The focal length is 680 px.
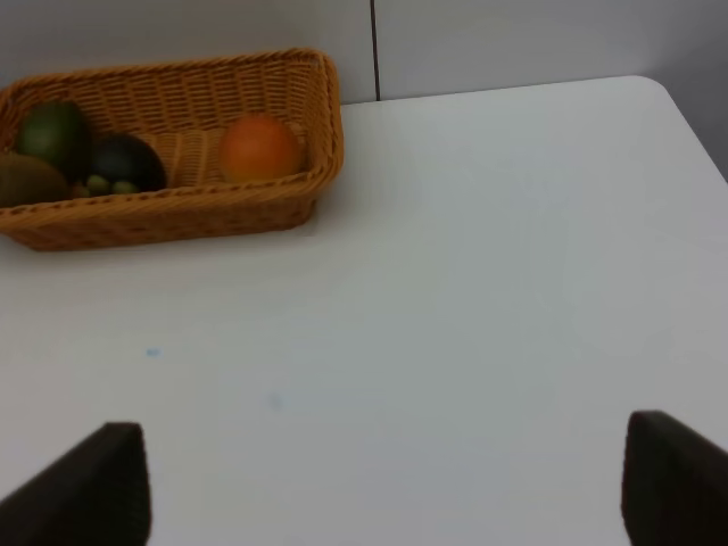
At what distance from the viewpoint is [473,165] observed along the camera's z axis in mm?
599

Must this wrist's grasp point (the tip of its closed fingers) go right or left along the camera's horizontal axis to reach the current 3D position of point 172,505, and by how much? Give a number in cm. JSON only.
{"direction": "left", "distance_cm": 11.4}

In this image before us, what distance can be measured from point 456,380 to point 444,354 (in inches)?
0.89

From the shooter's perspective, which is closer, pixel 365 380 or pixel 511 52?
pixel 365 380

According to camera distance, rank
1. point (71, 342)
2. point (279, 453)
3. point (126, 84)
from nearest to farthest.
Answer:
point (279, 453)
point (71, 342)
point (126, 84)

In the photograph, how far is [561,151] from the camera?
0.602 m

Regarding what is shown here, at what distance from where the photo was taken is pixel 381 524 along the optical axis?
1.248 ft

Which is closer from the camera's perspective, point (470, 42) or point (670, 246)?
point (670, 246)

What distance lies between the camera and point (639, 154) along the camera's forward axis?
0.591 meters

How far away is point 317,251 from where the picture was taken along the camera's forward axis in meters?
0.537

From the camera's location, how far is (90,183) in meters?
0.534

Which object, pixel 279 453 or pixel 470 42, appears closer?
pixel 279 453

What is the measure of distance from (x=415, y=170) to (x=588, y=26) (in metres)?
0.213

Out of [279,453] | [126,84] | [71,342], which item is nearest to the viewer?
[279,453]

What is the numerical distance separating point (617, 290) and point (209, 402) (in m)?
0.290

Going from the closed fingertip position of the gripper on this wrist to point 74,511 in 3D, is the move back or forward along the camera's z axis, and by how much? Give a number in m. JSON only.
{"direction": "back", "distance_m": 0.025}

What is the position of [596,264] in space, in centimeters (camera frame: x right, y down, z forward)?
(17.2, -1.0, 50.5)

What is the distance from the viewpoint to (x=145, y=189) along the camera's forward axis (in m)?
0.544

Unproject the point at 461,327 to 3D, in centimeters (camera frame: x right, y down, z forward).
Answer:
(6.9, 3.4, 47.4)

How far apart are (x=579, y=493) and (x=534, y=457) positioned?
3.1 centimetres

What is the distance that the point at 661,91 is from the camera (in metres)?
0.653

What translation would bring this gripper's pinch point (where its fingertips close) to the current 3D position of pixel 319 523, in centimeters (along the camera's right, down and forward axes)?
(-2.8, 10.6, 26.4)

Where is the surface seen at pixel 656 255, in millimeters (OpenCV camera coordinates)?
(216, -17, 506)

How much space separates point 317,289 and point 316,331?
4.1 centimetres

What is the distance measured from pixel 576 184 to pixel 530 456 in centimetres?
25.8

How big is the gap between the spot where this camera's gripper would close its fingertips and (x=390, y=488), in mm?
290

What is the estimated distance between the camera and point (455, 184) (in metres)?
0.582
